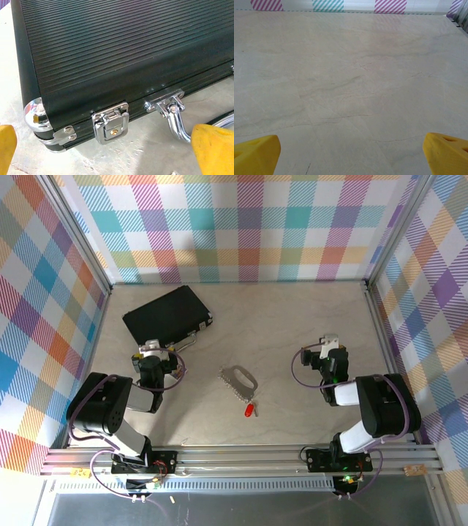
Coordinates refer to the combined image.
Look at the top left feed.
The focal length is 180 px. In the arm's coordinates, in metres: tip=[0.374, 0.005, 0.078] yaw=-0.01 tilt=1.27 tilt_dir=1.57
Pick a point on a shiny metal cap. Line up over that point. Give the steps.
Shiny metal cap: at (36, 113)
Going straight down, the gripper lands at: (105, 170)
Gap right in the picture ≈ -0.039 m
Gap up in the picture ≈ 0.014 m
Picture right, in the arm's axes = (cos(yaw), sin(yaw)) = (cos(-0.01), sin(-0.01)) = (1.000, -0.010)
Picture up, in the arm's axes = (-sin(yaw), cos(yaw)) = (0.010, 1.000)
Move = gap right · picture right + gap up · picture up = -0.039 · (1.000, -0.010) + 0.014 · (0.010, 1.000) = (-0.039, 0.014) m
New position = tip + move = (0.374, 0.005) + (-0.039, 0.014) = (0.335, 0.019) m
Distance to move = √((-0.039)² + 0.014²) = 0.041 m
Lined up before moving (within 0.02 m)? 0.041 ≥ 0.02, so no
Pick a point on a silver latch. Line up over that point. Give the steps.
Silver latch: at (112, 126)
Going straight down, the gripper lands at: (105, 170)
Gap right in the picture ≈ 0.006 m
Gap up in the picture ≈ 0.018 m
Picture right, in the arm's axes = (cos(yaw), sin(yaw)) = (cos(-0.01), sin(-0.01)) = (1.000, -0.010)
Picture up, in the arm's axes = (-sin(yaw), cos(yaw)) = (0.010, 1.000)
Move = gap right · picture right + gap up · picture up = 0.006 · (1.000, -0.010) + 0.018 · (0.010, 1.000) = (0.006, 0.018) m
New position = tip + move = (0.374, 0.005) + (0.006, 0.018) = (0.380, 0.023) m
Distance to move = √(0.006² + 0.018²) = 0.019 m
Lined up before moving (within 0.02 m)? 0.019 < 0.02, so yes
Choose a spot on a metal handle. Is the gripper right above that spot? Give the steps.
Metal handle: at (175, 117)
Going straight down, the gripper lands at: (105, 170)
Gap right in the picture ≈ 0.055 m
Gap up in the picture ≈ 0.029 m
Picture right, in the arm's axes = (cos(yaw), sin(yaw)) = (cos(-0.01), sin(-0.01)) = (1.000, -0.010)
Picture up, in the arm's axes = (-sin(yaw), cos(yaw)) = (0.010, 1.000)
Move = gap right · picture right + gap up · picture up = 0.055 · (1.000, -0.010) + 0.029 · (0.010, 1.000) = (0.055, 0.028) m
New position = tip + move = (0.374, 0.005) + (0.055, 0.028) = (0.429, 0.033) m
Distance to move = √(0.055² + 0.028²) = 0.062 m
Lined up (within 0.02 m)? 0.062 ≥ 0.02, so no
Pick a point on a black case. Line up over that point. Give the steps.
Black case: at (130, 37)
Going straight down, the gripper lands at: (105, 170)
Gap right in the picture ≈ 0.024 m
Gap up in the picture ≈ 0.079 m
Picture right, in the arm's axes = (cos(yaw), sin(yaw)) = (cos(-0.01), sin(-0.01)) = (1.000, -0.010)
Picture up, in the arm's axes = (-sin(yaw), cos(yaw)) = (0.010, 1.000)
Move = gap right · picture right + gap up · picture up = 0.024 · (1.000, -0.010) + 0.079 · (0.010, 1.000) = (0.025, 0.079) m
New position = tip + move = (0.374, 0.005) + (0.025, 0.079) = (0.399, 0.084) m
Distance to move = √(0.025² + 0.079²) = 0.083 m
Lined up before moving (within 0.02 m)? 0.083 ≥ 0.02, so no
